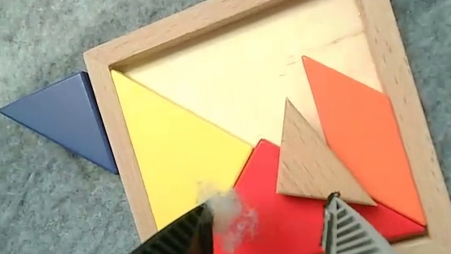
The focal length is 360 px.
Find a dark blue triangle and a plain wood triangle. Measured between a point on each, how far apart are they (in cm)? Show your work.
Dark blue triangle: pixel (64, 114), depth ≈ 16.0 cm
Plain wood triangle: pixel (311, 163), depth ≈ 13.7 cm
Offset across the image ≈ 10.5 cm
Depth offset = 16.0 - 13.7 = 2.3 cm
Distance = sqrt(offset across the image^2 + depth offset^2) = sqrt(10.5^2 + 2.3^2) = 10.7 cm
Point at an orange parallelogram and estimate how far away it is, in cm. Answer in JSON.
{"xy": [364, 133], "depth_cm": 13.5}
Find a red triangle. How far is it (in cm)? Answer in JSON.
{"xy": [281, 235], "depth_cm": 14.1}
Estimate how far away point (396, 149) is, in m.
0.132
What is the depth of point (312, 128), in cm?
13.8
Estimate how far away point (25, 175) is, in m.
0.178
